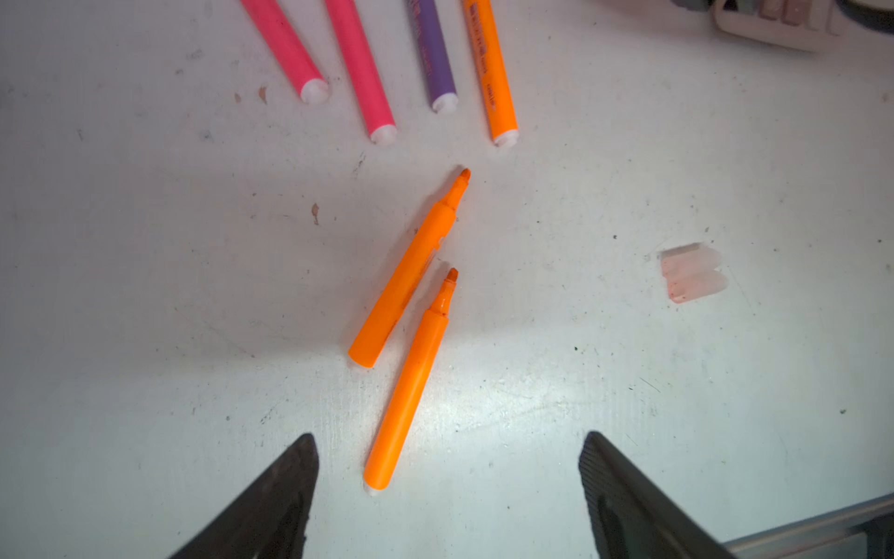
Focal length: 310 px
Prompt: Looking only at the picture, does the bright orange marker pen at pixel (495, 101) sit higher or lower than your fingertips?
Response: higher

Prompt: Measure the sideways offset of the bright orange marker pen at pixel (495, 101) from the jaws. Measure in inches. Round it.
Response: right 1in

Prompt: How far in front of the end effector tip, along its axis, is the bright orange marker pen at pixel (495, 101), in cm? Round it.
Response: 14cm

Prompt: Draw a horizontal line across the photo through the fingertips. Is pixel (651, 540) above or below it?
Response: below

